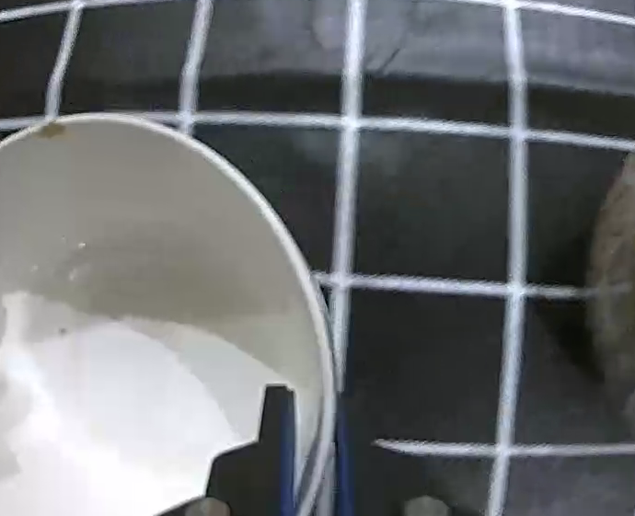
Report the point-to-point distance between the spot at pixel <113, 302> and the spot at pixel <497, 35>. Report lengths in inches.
roughly 6.3 inches
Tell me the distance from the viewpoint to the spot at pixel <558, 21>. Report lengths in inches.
roughly 7.2 inches
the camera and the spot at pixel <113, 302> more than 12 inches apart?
no
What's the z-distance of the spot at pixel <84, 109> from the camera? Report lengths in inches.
roughly 7.7 inches
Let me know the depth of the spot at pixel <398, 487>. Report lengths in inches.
roughly 3.5 inches
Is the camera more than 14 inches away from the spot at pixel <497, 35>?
no
